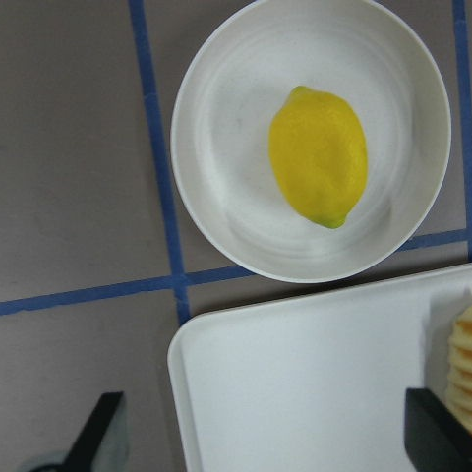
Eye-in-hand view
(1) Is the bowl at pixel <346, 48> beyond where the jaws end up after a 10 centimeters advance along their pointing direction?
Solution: Yes.
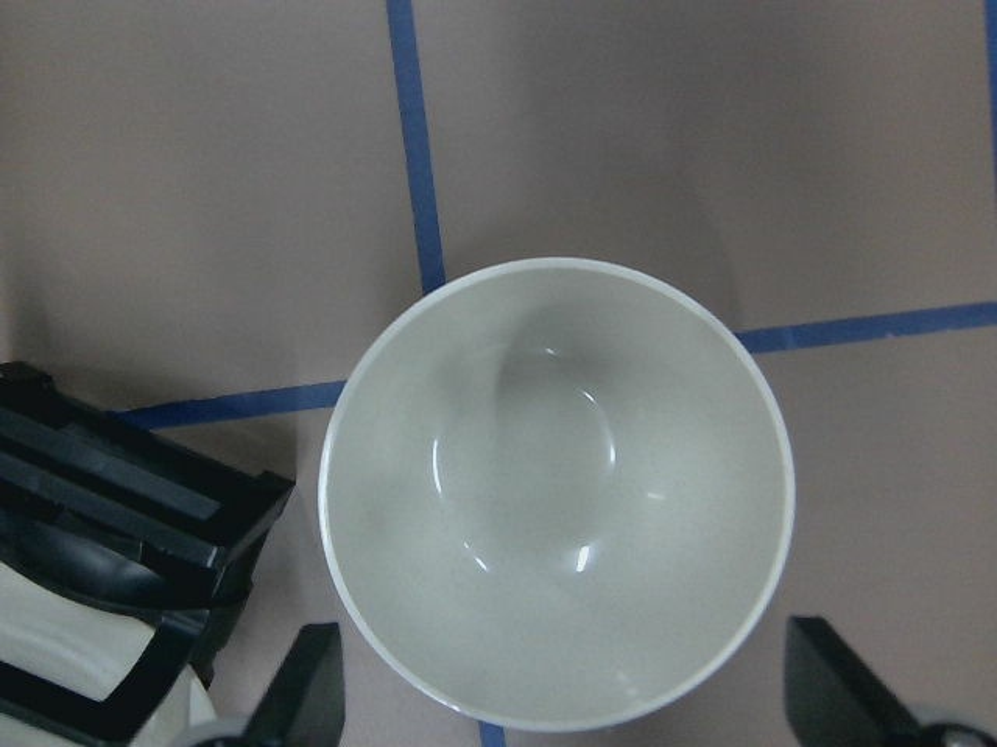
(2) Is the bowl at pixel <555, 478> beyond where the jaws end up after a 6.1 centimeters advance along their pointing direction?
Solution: Yes.
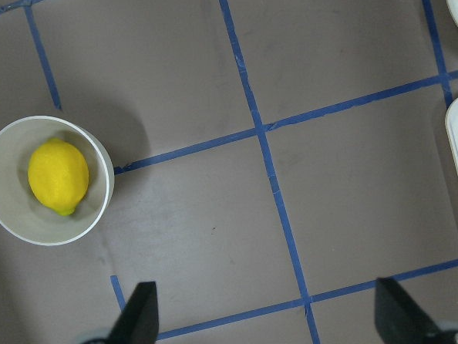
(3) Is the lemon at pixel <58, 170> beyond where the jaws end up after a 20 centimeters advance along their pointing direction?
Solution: Yes.
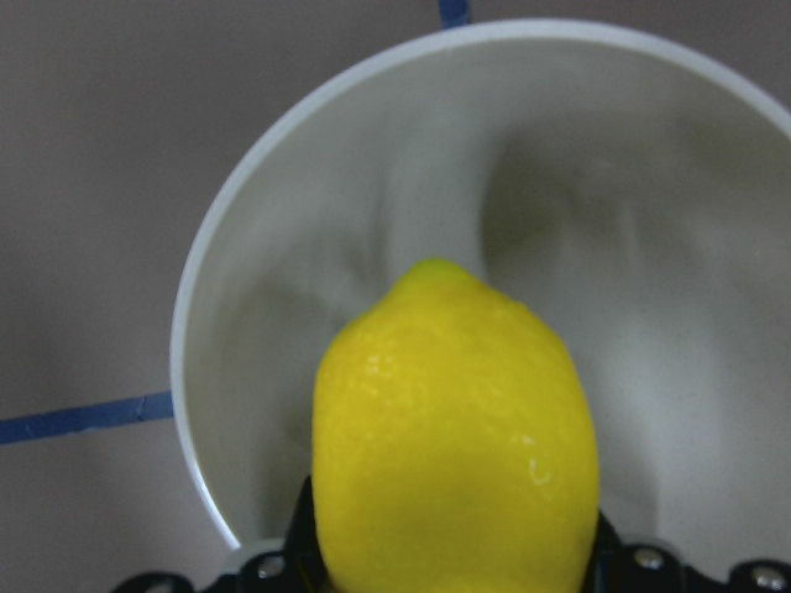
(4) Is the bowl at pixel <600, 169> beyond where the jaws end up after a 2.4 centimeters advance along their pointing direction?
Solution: Yes.
